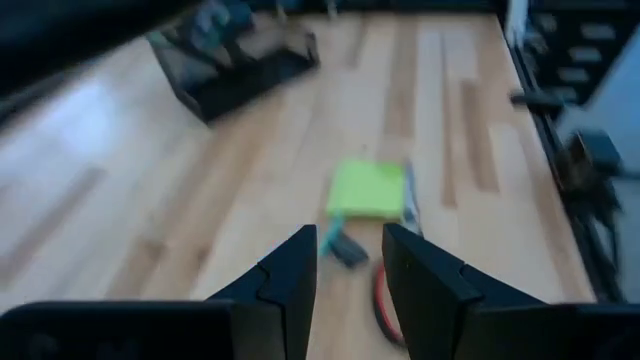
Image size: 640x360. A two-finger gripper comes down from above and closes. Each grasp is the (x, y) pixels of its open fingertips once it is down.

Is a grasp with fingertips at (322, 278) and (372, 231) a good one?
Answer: Yes

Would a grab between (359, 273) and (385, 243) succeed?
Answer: No

